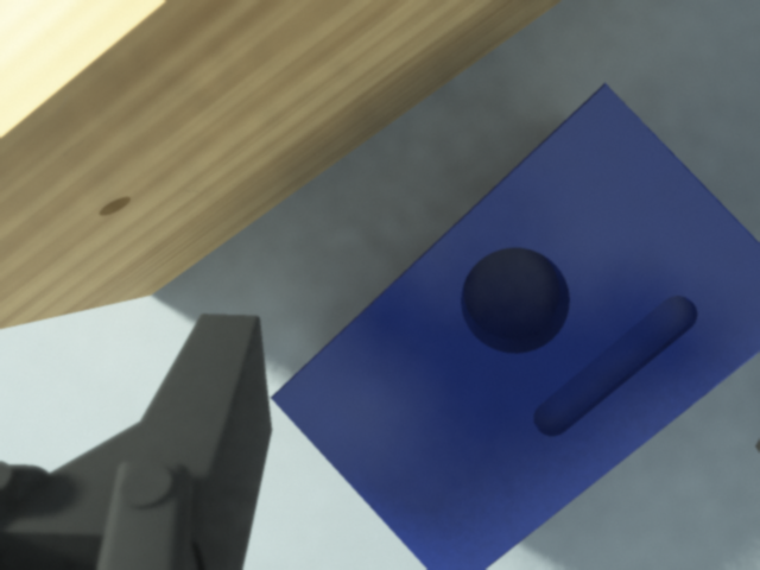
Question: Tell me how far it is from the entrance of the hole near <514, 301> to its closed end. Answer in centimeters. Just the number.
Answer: 2.0

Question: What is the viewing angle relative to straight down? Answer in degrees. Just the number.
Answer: 11

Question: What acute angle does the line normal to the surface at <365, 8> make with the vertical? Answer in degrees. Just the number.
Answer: 90

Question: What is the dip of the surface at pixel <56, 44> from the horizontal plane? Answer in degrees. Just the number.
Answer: 0

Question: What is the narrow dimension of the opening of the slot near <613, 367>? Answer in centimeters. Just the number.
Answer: 0.9

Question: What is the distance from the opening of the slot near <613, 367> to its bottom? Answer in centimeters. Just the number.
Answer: 0.3

